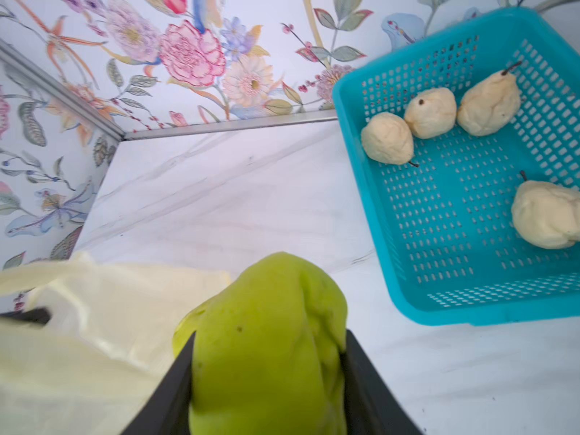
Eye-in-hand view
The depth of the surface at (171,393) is 6.5 centimetres.
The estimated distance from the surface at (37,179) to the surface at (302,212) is 72.2 centimetres.
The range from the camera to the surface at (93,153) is 71.7 centimetres.
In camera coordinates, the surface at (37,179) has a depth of 59.4 centimetres.
